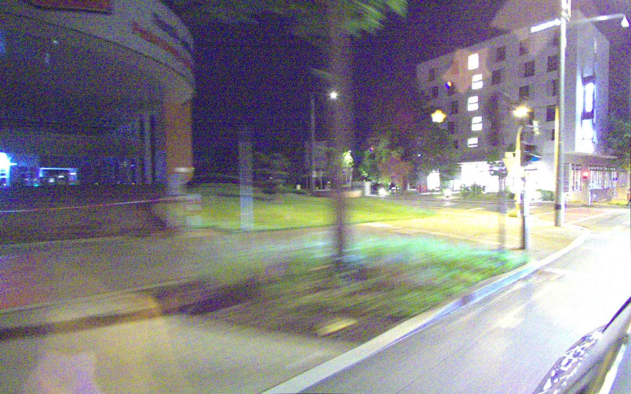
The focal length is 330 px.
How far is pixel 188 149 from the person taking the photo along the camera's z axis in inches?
1642

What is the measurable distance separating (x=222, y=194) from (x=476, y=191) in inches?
1230

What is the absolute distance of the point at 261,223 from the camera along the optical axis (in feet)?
34.7

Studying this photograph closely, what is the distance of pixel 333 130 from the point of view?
466 centimetres

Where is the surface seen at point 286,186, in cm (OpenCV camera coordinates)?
(-128, -30, 1662)

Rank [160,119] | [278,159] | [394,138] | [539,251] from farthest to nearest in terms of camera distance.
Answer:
[160,119], [394,138], [278,159], [539,251]

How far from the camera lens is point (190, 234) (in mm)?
8392

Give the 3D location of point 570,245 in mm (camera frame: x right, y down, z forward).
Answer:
(7369, 1437, 9283)

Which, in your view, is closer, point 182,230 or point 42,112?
point 182,230

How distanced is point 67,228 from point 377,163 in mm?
36016

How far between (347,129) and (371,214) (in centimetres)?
987

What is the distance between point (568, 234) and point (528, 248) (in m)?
3.95

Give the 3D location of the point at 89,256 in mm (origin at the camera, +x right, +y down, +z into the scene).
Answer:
(-4009, 1103, 5890)

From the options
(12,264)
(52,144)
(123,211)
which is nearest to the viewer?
(12,264)

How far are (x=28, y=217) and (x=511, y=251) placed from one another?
518 inches

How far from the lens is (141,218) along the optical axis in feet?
34.6

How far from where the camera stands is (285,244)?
7531 mm

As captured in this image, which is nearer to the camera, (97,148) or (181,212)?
(181,212)

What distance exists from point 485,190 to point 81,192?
4180 centimetres

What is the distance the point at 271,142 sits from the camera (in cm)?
6122

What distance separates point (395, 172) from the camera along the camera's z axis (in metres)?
41.2

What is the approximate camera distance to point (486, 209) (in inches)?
880
